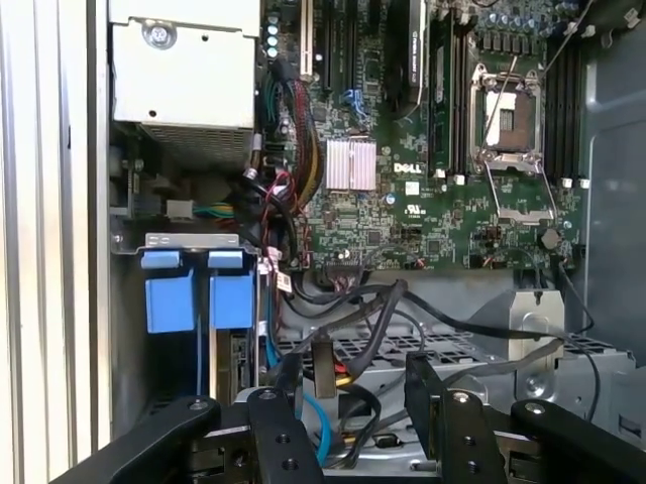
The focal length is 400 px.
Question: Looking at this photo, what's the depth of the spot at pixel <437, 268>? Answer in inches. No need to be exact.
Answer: About 15 in from the camera.

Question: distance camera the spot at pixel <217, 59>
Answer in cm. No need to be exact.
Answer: Roughly 18 cm.

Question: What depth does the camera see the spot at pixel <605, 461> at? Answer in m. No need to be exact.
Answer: Maybe 0.08 m.

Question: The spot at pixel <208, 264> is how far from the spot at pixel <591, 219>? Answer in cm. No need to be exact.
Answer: Just about 39 cm.

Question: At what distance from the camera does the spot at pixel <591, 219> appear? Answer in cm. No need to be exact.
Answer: About 40 cm.

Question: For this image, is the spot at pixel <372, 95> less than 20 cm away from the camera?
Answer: no

